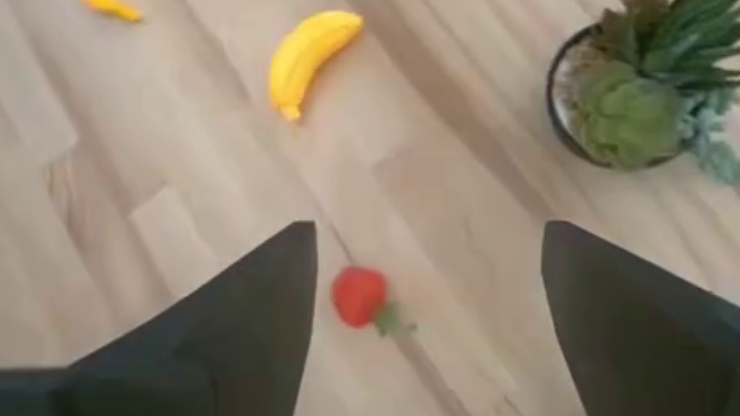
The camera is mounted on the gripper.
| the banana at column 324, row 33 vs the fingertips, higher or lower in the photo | higher |
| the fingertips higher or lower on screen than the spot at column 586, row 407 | higher |
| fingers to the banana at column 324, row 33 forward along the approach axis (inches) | 14.0 |
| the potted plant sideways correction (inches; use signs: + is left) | -5.9 |
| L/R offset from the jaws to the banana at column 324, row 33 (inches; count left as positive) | 2.2 |
